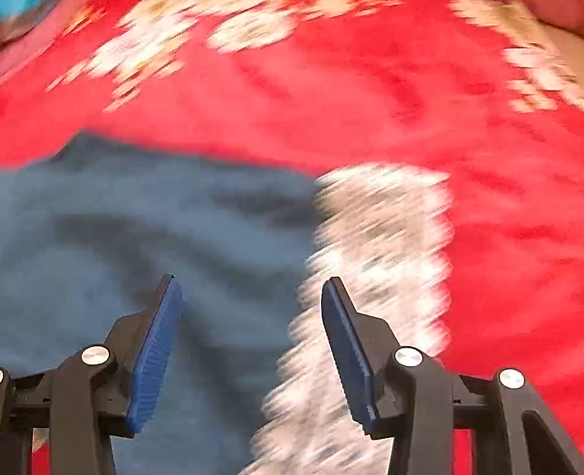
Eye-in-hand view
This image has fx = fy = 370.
**Question:** How far away does pixel (273, 347) sit from the point where this was shot?
**Answer:** Roughly 173 millimeters.

**Question:** Pixel (87, 243) vs pixel (392, 297), which is nearer the lens?
**Answer:** Pixel (392, 297) is closer to the camera.

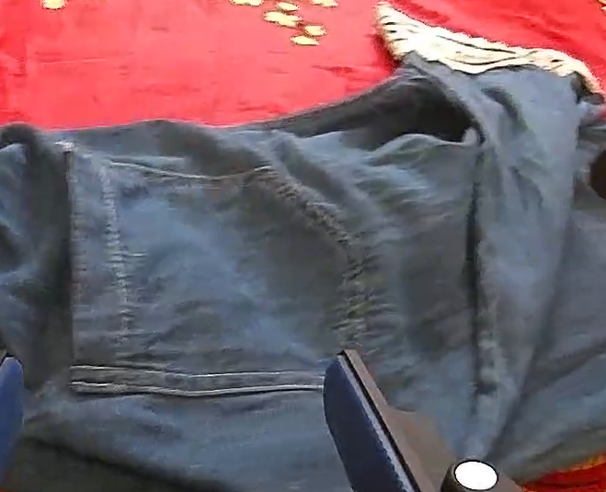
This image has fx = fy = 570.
**Question:** How far away does pixel (99, 491) sit from the point where this was shot?
**Answer:** Roughly 141 millimeters.

**Question:** Pixel (465, 296) vs pixel (119, 7), which is nearer the lens?
**Answer:** Pixel (465, 296) is closer to the camera.

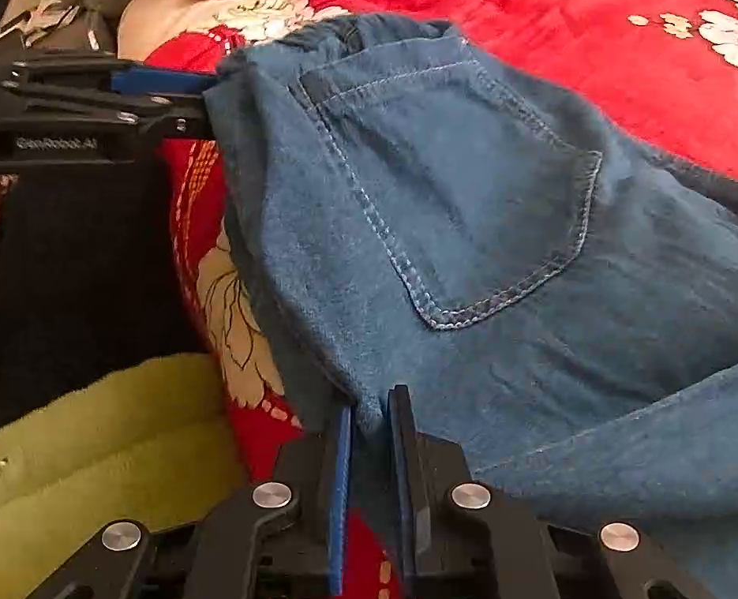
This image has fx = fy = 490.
**Question:** How far away does pixel (127, 24) sit from the point where this was shot?
**Answer:** Roughly 490 millimeters.

**Question:** Pixel (175, 11) vs pixel (587, 513), which is nearer the lens?
**Answer:** Pixel (587, 513) is closer to the camera.

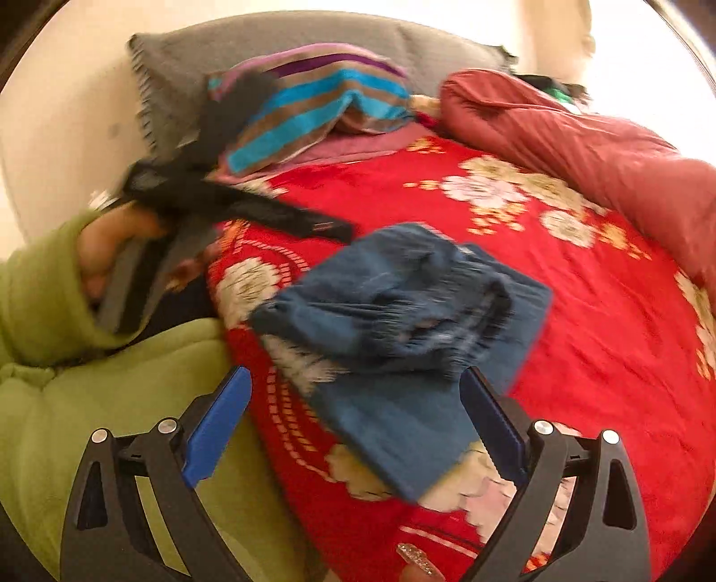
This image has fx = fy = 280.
**Question:** How far away does pixel (234, 225) sit from the point where this was shot?
**Answer:** Roughly 389 millimeters.

**Question:** Pixel (516, 370) vs pixel (146, 185), which is nearer the lens?
**Answer:** Pixel (146, 185) is closer to the camera.

